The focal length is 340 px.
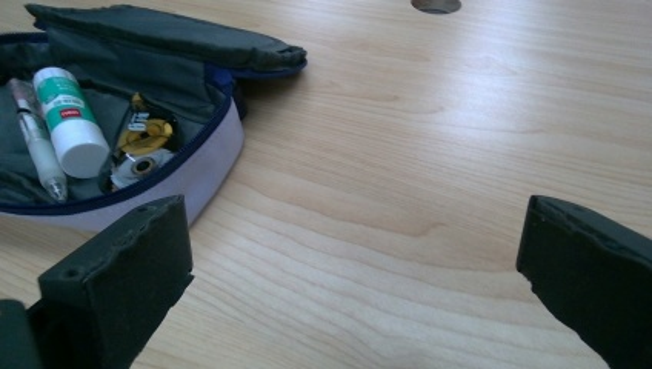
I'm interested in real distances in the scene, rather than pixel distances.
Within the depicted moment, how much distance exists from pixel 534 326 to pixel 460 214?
0.062m

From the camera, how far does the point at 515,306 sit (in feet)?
0.500

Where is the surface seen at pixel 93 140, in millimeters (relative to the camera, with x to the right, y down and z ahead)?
(-132, -25, 189)

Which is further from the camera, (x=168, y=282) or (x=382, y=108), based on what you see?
(x=382, y=108)

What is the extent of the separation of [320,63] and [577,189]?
0.658 feet

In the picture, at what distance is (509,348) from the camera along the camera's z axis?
0.142 meters

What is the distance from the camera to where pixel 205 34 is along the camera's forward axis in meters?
0.242

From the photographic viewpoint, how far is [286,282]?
164mm

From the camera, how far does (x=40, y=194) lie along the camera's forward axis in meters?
0.188

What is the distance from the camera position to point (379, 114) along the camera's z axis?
235 mm

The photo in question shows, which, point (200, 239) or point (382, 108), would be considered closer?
point (200, 239)

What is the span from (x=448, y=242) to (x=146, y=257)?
5.75 inches

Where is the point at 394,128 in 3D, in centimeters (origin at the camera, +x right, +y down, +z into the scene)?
(4.7, -3.8, 22.6)

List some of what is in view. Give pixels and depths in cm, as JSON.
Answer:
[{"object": "pen", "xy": [34, 139], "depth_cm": 20.3}, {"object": "green label", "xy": [69, 119], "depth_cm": 19.6}]

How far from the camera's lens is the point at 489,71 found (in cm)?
26.2

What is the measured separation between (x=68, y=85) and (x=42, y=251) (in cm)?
11.3

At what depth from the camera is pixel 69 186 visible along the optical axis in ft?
0.623

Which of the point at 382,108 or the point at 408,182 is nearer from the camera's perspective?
the point at 408,182
